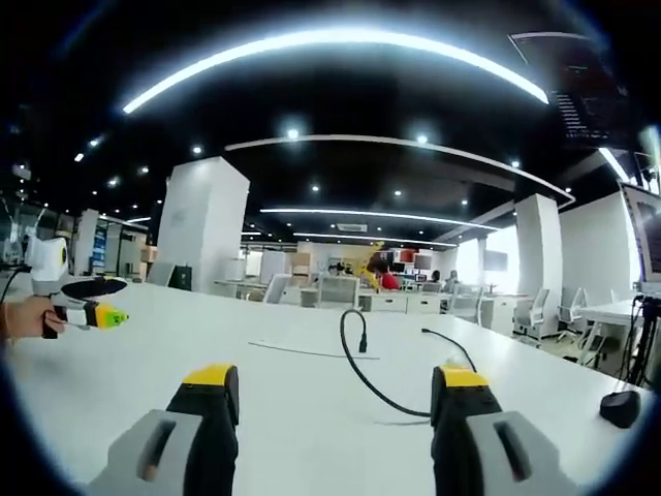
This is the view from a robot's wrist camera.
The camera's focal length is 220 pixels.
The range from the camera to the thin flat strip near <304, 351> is 1.4 ft.
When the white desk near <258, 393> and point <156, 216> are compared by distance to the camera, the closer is the white desk near <258, 393>.
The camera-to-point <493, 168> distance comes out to 9.0 ft.
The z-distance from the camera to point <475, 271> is 17.7 ft.
